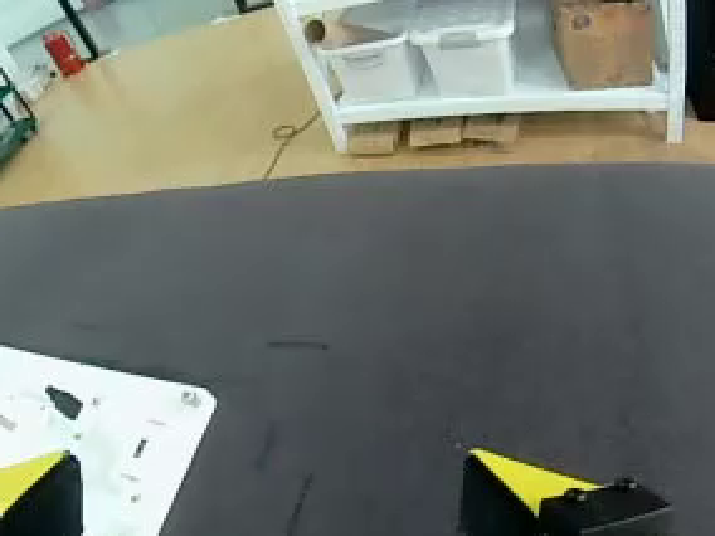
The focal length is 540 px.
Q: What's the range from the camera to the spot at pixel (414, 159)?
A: About 158.5 centimetres.
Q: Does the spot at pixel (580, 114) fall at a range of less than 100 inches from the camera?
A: Yes.
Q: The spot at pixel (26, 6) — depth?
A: About 299.7 centimetres.
